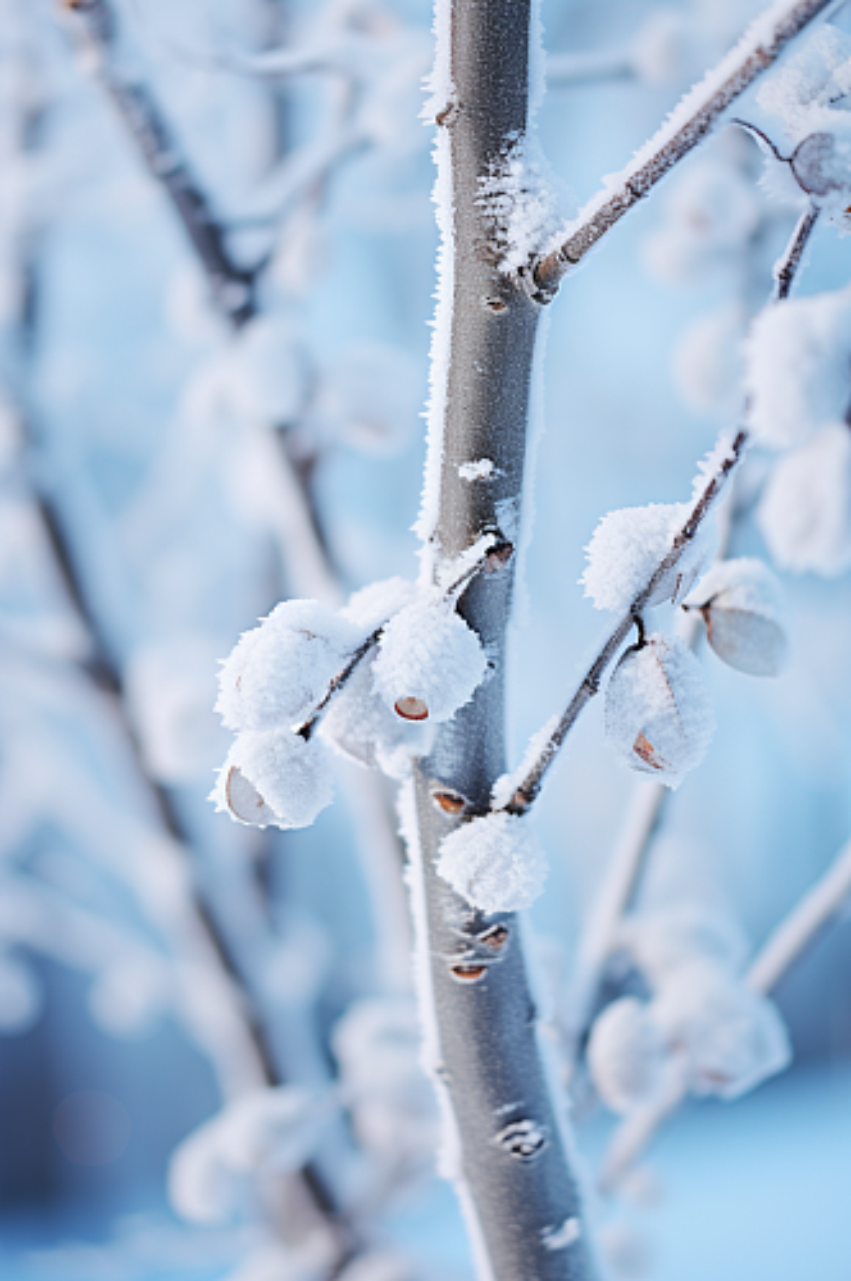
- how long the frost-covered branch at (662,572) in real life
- Looks like 8.8 cm.
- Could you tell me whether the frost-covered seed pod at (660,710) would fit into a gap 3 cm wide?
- yes
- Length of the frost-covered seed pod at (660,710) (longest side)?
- Maybe 1.8 cm.
